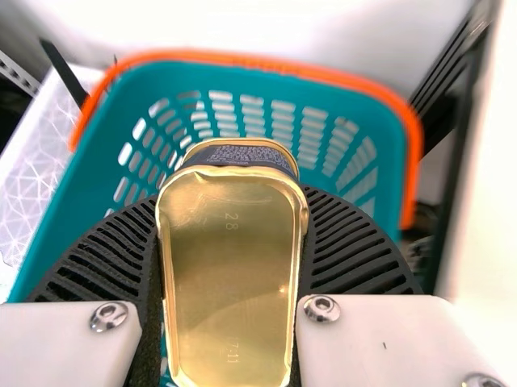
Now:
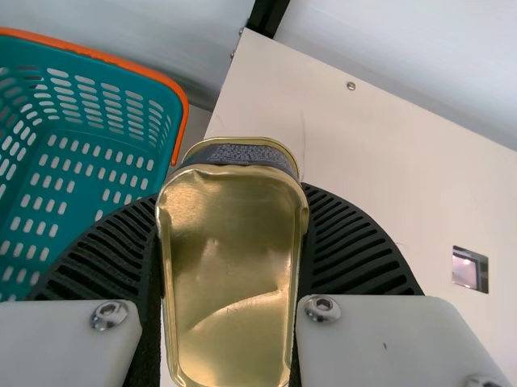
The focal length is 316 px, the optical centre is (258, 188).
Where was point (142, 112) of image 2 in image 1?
[322, 134]
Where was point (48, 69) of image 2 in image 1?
[209, 92]
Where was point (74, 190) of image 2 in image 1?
hidden
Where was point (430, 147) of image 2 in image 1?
out of view
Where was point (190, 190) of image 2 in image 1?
moved
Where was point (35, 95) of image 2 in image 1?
[194, 126]
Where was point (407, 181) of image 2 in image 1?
out of view
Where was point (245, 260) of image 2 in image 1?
moved
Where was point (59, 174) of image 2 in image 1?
hidden
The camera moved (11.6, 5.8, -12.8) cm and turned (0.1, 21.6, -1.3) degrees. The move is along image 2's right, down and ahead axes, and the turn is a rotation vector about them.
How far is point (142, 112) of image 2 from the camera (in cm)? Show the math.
Same point in image 1: (322, 134)
Lens distortion: small
With the camera's turn undone = (322, 134) rotated by (-0.1, -21.6, 1.3) degrees = (203, 135)
Shift in x = 203 - 142 = 61 px
Pixels from centre = 203 - 258 = -55 px
Depth = (focal length * move right - pixels from centre * move ahead) / shift = (316 * 11.6 - (-55) * (-12.8)) / 61 = (3665.6 - 704) / 61 = 2961.6 / 61 = 48.6 cm
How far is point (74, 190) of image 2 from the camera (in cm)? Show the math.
Same point in image 1: hidden, so can't triangulate
Estimated depth: about 52.2 cm
